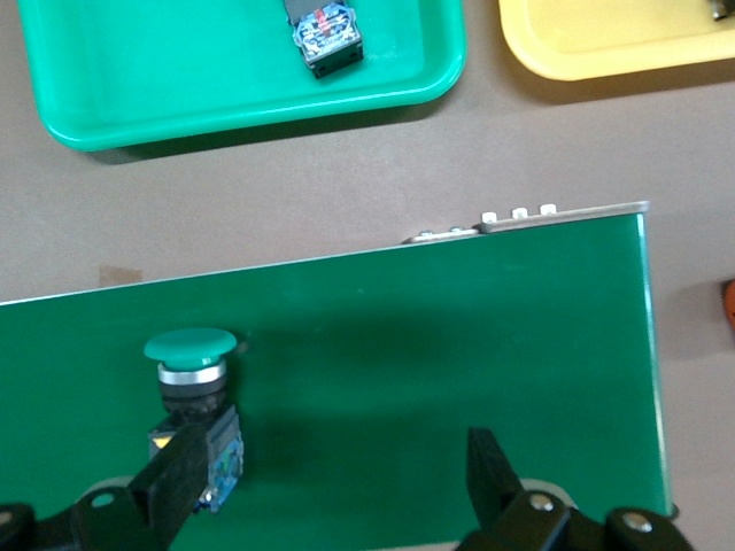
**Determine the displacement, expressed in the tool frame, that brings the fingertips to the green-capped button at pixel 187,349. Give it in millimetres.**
Move the gripper 72 millimetres to the left, 22 millimetres up and 42 millimetres forward.

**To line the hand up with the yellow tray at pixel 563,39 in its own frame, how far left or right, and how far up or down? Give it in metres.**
In the tool frame, pointing the fingers straight at the yellow tray at pixel 563,39 calls for a shift of 0.128 metres to the right and 0.190 metres up.

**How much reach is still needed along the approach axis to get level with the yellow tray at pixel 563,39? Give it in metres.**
0.122 metres in the pointing direction.

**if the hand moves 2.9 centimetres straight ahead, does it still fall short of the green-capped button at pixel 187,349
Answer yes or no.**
yes

